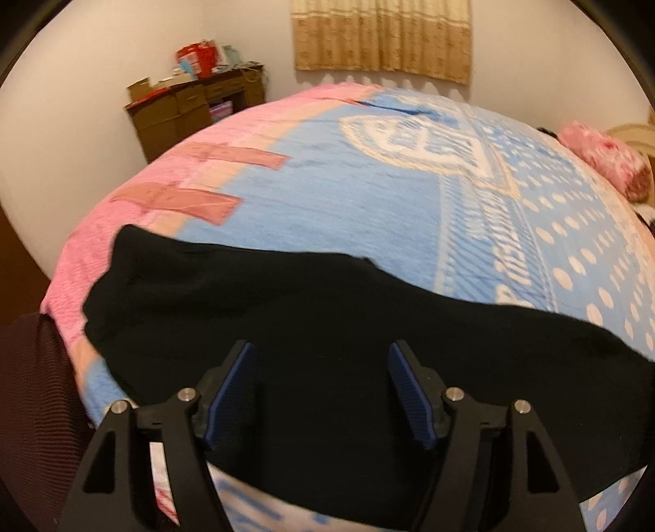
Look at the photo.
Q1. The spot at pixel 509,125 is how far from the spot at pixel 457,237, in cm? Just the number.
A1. 97.2

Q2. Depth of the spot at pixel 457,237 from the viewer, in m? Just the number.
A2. 0.218

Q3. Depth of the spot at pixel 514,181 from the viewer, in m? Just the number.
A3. 0.303

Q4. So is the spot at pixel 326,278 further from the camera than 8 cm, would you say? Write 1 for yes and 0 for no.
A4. 1

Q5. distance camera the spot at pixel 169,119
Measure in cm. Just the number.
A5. 117.5

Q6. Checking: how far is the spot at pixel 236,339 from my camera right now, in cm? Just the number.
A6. 15.0

